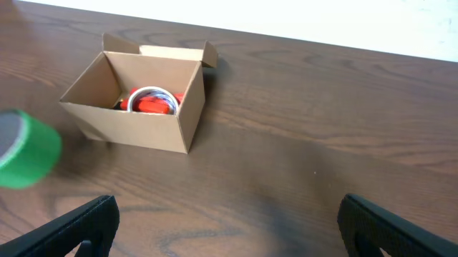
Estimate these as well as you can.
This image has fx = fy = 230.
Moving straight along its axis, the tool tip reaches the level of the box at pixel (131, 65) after 38.0 cm.
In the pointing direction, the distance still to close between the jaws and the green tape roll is 17.0 cm.
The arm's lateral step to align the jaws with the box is 18.6 cm to the left.
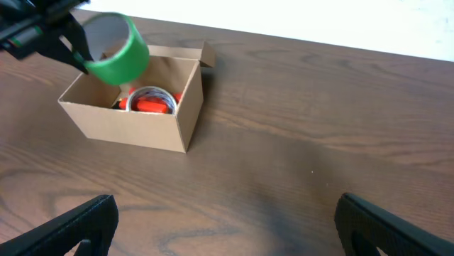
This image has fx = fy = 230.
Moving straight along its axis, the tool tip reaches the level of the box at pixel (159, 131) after 25.1 cm.
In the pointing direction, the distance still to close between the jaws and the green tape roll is 27.8 cm.
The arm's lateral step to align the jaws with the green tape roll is 16.4 cm to the left.
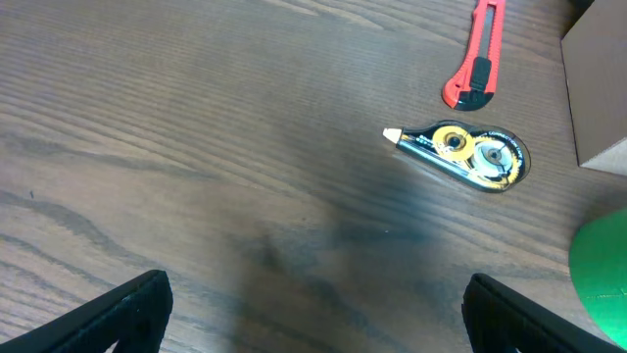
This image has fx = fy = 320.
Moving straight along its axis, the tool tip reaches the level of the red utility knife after 21.0 cm.
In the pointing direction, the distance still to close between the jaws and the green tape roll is 8.5 cm.
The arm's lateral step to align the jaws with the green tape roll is 17.4 cm to the right.
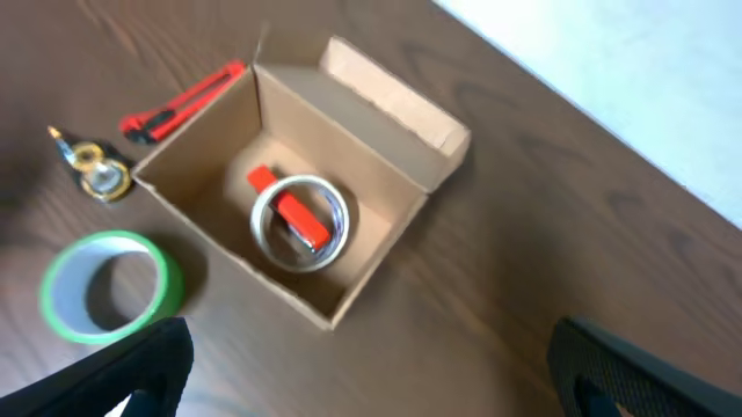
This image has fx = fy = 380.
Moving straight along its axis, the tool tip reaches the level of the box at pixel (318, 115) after 25.7 cm.
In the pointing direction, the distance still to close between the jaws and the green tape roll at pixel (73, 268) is 18.4 cm.
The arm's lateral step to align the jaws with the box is 4.4 cm to the left.
